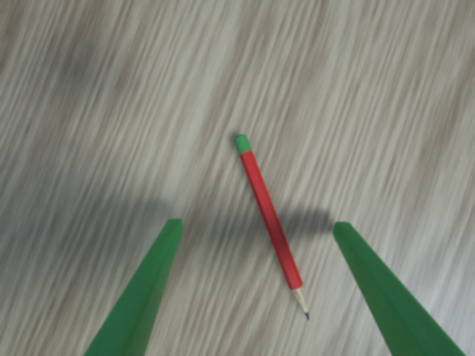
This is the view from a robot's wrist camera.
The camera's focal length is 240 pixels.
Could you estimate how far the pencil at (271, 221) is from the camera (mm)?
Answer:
119 mm
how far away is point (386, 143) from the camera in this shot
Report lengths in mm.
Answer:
122 mm
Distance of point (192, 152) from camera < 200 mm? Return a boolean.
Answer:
True
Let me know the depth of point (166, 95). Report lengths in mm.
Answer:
139 mm
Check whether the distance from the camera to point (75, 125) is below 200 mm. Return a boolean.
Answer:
True
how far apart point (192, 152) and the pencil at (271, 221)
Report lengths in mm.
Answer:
58 mm
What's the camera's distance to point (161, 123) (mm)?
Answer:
137 mm
